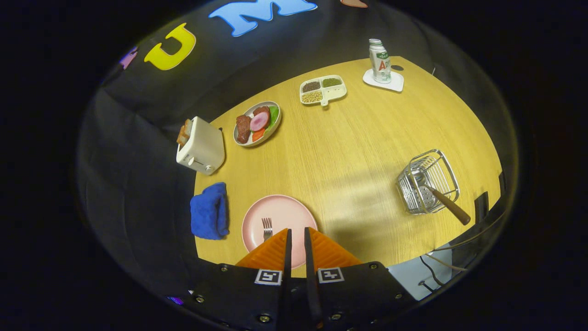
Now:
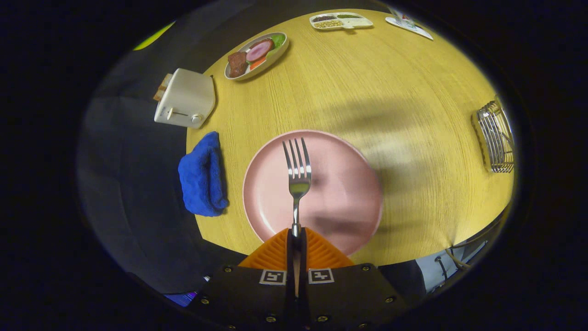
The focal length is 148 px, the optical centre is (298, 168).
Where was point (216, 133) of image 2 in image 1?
[224, 183]
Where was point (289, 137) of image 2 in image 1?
[274, 197]
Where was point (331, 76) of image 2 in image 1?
[303, 157]
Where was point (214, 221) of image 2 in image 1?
[214, 243]
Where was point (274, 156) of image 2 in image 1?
[265, 207]
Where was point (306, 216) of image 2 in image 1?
hidden
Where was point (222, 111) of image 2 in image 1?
[229, 167]
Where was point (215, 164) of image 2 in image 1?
[223, 206]
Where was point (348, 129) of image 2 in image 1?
[306, 195]
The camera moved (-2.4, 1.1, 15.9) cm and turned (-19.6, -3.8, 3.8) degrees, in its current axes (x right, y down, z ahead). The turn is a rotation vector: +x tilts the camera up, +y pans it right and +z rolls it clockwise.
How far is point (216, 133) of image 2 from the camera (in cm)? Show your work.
Match in image 1: (224, 183)
Lens distortion: too large to triangulate
Estimated depth ≈ 30.4 cm
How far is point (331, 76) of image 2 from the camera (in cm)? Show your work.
Match in image 1: (303, 157)
Lens distortion: too large to triangulate
Estimated depth ≈ 19.1 cm
